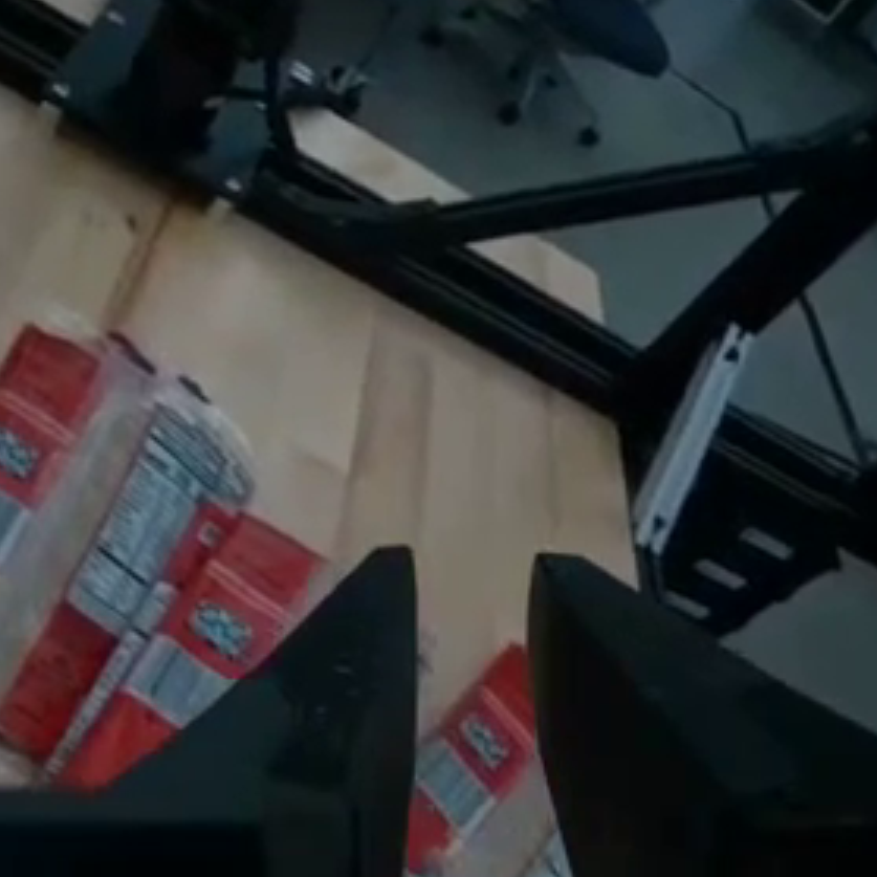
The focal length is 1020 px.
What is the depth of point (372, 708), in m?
0.070
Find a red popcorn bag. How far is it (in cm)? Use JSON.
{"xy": [479, 755], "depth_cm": 43.5}
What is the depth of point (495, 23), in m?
3.482
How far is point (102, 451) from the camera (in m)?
0.411
